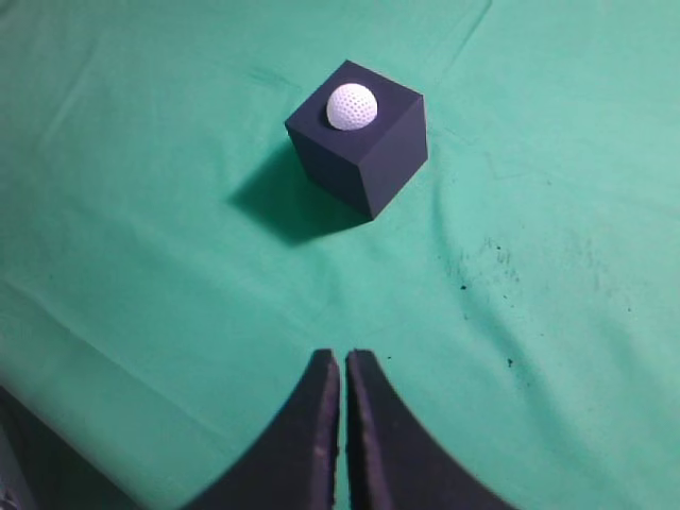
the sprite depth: Sprite not found
depth to the cube: 0.382m
farther of the spot at pixel column 609, row 413 and the spot at pixel column 468, row 215: The spot at pixel column 468, row 215
